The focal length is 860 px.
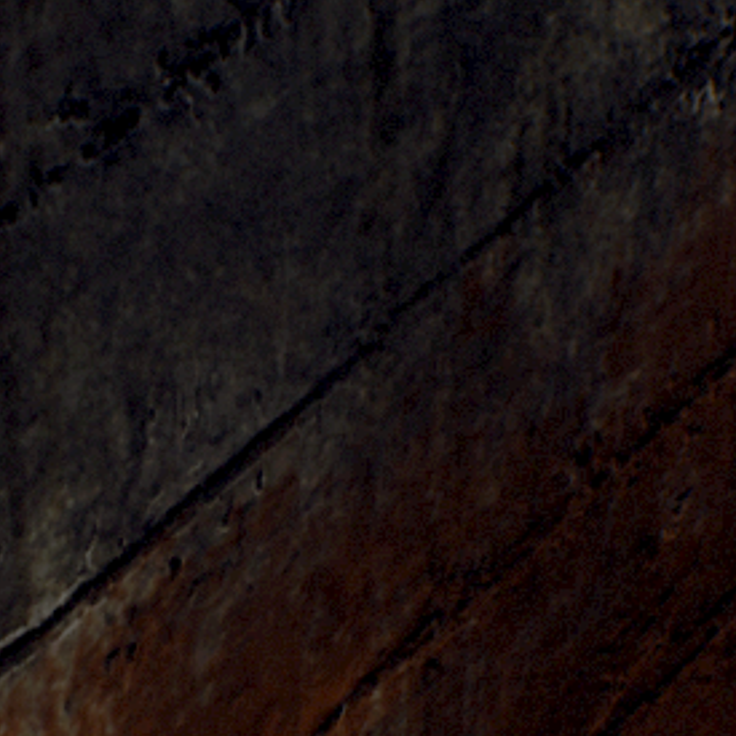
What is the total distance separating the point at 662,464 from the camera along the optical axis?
100 centimetres

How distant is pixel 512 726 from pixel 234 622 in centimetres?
36

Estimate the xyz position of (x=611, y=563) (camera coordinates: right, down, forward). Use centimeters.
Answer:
(25, 22, 97)

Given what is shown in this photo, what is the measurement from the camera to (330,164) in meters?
0.79

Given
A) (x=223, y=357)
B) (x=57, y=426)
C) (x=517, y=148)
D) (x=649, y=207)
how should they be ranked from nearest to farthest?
(x=57, y=426)
(x=223, y=357)
(x=517, y=148)
(x=649, y=207)

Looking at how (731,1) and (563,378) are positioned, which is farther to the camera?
(731,1)

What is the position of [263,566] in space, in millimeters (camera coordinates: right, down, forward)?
(-95, 181, 766)

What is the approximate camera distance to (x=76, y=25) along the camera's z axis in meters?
0.68

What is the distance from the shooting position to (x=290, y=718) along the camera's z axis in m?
0.78

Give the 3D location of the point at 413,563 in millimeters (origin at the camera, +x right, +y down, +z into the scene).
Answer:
(42, 193, 847)

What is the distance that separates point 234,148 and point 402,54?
173 mm

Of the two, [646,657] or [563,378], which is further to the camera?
[646,657]

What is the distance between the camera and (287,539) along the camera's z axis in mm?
778

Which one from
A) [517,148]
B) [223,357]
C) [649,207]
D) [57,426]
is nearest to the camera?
[57,426]

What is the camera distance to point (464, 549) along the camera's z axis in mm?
876

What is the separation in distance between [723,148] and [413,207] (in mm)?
354

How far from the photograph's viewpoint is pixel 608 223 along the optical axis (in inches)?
37.0

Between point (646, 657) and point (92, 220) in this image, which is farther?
point (646, 657)

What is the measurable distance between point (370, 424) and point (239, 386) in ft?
0.45

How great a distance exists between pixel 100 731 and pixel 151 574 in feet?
0.50

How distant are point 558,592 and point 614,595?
8cm

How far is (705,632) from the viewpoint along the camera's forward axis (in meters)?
1.05

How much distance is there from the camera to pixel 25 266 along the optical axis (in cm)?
66
